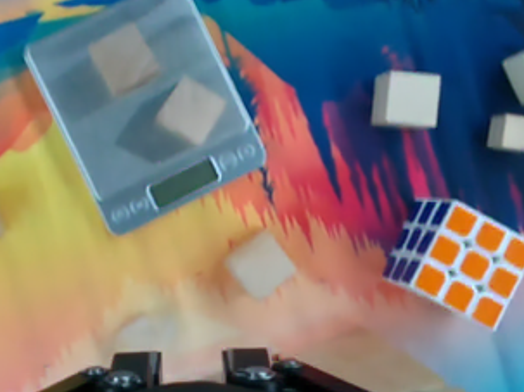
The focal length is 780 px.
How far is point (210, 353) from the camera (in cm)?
48.3
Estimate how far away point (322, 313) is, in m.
0.49
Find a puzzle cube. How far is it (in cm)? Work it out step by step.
Pixel: (459, 258)
Edges: (438, 301), (482, 215)
Span in the image = √((482 - 438)² + (301 - 215)²) = 97 px
Physical span ≈ 5.5 cm
Depth = focal length · physical span / span in the image = 780 · 5.5 / 97 = 44.2 cm
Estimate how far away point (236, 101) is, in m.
0.47
